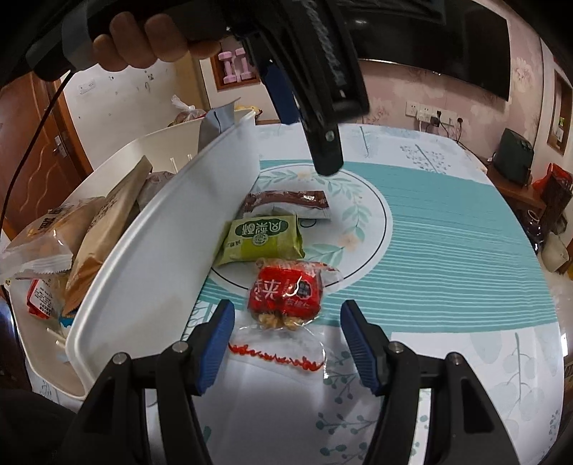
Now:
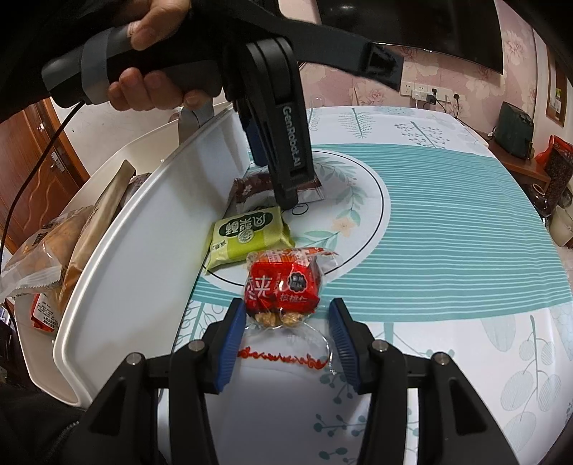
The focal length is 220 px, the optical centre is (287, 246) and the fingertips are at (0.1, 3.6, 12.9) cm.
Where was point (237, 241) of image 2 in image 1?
[251, 242]
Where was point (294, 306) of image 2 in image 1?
[298, 311]
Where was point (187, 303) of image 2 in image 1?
[195, 302]
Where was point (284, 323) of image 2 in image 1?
[286, 325]
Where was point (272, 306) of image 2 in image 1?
[277, 308]
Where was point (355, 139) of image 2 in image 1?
[361, 158]
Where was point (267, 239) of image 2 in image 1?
[280, 245]
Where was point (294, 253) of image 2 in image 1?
[302, 264]
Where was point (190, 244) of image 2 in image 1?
[204, 243]
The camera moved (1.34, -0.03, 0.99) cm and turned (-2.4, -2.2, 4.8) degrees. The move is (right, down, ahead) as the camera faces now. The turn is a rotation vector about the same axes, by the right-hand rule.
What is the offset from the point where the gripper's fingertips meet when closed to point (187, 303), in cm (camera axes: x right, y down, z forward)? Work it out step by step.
Same point in image 1: (195, 302)
Lens distortion: too large to triangulate
Estimated depth ≈ 14.9 cm
Right of the camera ≈ -7.5 cm
Down from the camera ≈ 4.3 cm
Offset = (right, down, depth) − fingertips = (-7.5, 4.3, 14.9) − (0.1, 3.6, 12.9) = (-7.6, 0.7, 2.0) cm
Between the fingers? no
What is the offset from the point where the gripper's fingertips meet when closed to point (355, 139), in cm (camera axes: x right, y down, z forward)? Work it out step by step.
Same point in image 1: (361, 158)
Lens distortion: too large to triangulate
Estimated depth ≈ 26.3 cm
Right of the camera ≈ 9.2 cm
Down from the camera ≈ -14.5 cm
Offset = (right, down, depth) − fingertips = (9.2, -14.5, 26.3) − (0.1, 3.6, 12.9) = (9.1, -18.1, 13.4) cm
Between the fingers? no
